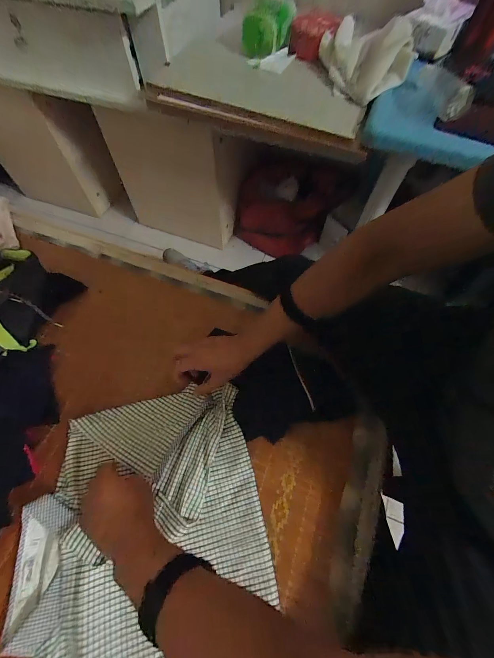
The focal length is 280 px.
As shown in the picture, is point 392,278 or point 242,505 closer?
point 392,278

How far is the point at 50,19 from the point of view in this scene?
622 mm

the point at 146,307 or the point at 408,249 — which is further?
the point at 146,307

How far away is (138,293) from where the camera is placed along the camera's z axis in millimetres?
653

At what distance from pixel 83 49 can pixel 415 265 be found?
0.874 metres

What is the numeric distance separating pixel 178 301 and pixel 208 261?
1.884 feet

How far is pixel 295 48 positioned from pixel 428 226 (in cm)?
62.2

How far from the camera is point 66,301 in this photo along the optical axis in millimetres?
632

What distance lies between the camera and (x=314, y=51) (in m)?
0.672

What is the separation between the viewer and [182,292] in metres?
0.672

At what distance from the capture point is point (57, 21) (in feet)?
2.027

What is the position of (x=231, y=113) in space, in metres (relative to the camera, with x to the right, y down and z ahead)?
(-0.034, -0.479, 0.617)

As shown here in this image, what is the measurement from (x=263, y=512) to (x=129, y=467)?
0.246 meters

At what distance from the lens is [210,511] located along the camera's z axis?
0.466 metres

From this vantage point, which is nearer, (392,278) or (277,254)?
(392,278)

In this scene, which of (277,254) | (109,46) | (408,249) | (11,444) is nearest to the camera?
(408,249)

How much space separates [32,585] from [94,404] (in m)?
0.273

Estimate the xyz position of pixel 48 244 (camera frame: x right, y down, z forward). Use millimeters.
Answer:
(-536, -228, 750)

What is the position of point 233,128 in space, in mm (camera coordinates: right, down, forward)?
(-32, -464, 642)

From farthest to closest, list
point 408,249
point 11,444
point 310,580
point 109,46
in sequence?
point 109,46, point 11,444, point 310,580, point 408,249

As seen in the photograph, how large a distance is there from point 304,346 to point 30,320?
1.892 ft

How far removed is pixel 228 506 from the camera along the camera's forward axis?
1.550 ft

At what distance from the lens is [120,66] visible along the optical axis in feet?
2.243
